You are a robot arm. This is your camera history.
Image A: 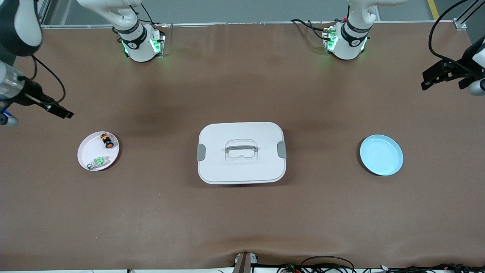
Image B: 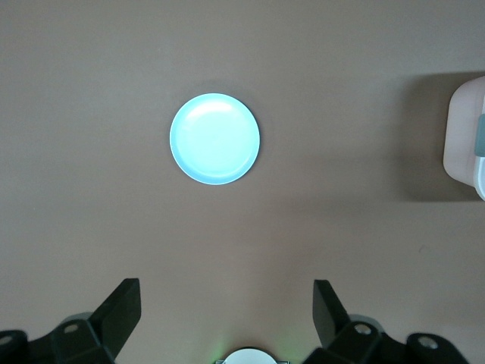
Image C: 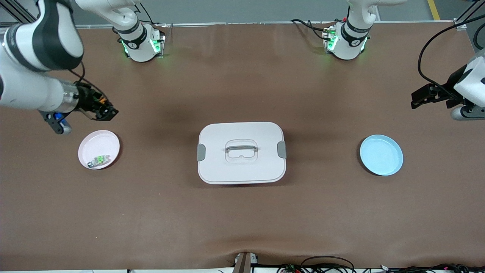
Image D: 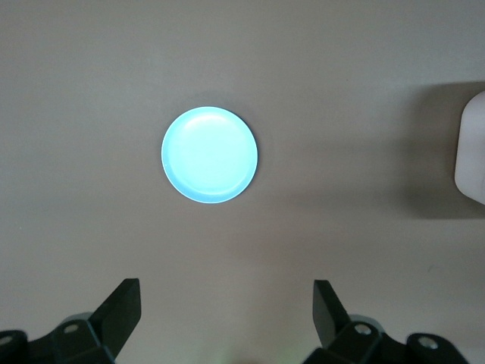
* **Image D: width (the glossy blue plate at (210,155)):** 18.7cm.
